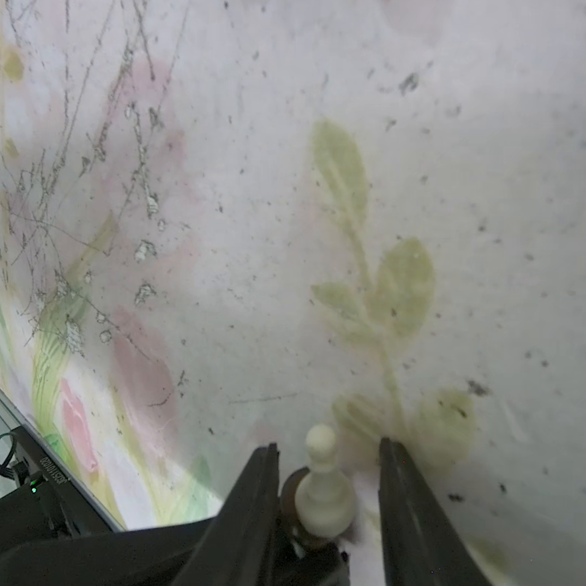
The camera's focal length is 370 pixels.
<question>Needed: the hand-frame displacement taking the fingertips to the white pawn. Use cm.</question>
<answer>0.0 right, 1.4 down and 0.1 back</answer>
